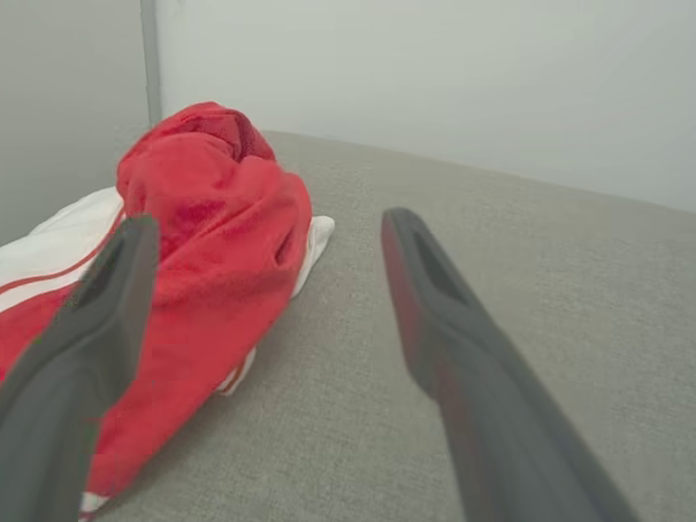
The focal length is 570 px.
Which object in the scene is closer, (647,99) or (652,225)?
(652,225)

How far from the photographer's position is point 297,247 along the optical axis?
271mm

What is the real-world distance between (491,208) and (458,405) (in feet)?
1.25

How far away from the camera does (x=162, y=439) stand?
228mm

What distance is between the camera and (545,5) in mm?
584

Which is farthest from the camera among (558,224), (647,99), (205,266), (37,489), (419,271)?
(647,99)

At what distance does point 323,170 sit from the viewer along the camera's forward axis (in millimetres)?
474

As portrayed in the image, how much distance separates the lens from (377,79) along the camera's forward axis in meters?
0.67

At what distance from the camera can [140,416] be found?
0.734 ft

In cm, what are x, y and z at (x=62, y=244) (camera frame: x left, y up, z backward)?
(16.5, 0.9, -31.4)

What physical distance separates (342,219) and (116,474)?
0.23 meters

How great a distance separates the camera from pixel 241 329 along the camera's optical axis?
0.805 feet

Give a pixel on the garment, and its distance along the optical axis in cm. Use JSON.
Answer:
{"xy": [207, 253], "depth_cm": 24.6}

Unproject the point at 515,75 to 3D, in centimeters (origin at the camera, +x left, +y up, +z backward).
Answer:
(-18.7, 20.8, -62.9)

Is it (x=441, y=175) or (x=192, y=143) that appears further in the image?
(x=441, y=175)

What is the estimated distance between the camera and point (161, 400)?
0.748 feet

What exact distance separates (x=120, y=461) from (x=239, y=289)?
3.15 inches

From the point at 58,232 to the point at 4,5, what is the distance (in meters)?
0.32
